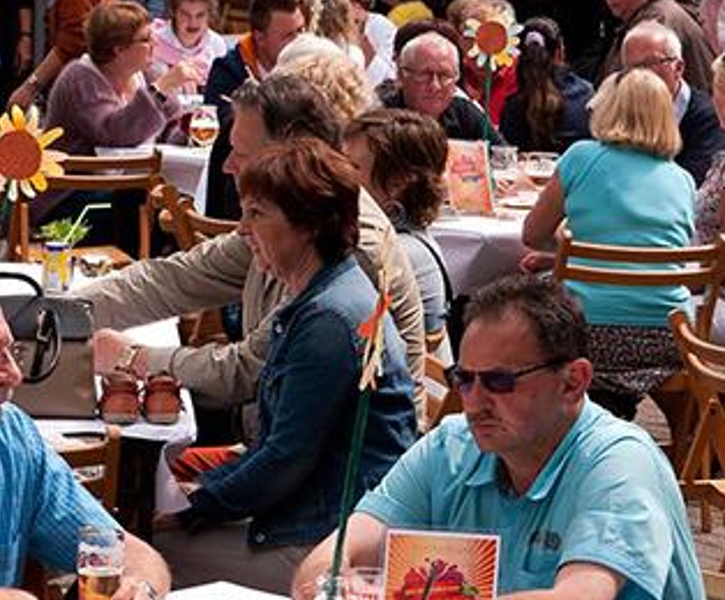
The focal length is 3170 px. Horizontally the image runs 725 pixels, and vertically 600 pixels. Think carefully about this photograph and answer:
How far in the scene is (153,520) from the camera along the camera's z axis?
7.01 m

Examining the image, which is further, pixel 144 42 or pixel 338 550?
pixel 144 42

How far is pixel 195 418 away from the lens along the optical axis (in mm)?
7591

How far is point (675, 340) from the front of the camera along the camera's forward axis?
9.26 metres

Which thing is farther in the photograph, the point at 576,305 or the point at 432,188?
the point at 432,188

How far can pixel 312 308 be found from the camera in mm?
6707

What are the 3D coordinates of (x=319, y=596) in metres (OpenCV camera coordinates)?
(-0.07, 0.46, 4.95)

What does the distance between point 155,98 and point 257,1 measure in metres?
0.60

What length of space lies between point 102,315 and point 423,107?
12.5 feet

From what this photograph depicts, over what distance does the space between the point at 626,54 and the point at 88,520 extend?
672 cm

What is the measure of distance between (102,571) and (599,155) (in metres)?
5.52

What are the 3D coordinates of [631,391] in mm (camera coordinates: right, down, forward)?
(851, 289, 10004)

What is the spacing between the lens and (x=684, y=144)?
40.5 ft

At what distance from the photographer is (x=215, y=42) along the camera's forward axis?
15.1 metres

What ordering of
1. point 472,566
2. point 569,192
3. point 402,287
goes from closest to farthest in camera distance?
point 472,566, point 402,287, point 569,192

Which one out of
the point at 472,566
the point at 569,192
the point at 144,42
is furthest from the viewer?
the point at 144,42

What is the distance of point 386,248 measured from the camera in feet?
24.4

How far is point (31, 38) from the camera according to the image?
20973 millimetres

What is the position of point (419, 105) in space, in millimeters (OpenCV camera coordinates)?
(210, -724, 11764)

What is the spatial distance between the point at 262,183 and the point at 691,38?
7.15 meters

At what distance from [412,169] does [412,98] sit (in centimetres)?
362

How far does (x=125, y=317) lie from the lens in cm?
822

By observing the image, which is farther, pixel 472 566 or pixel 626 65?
pixel 626 65
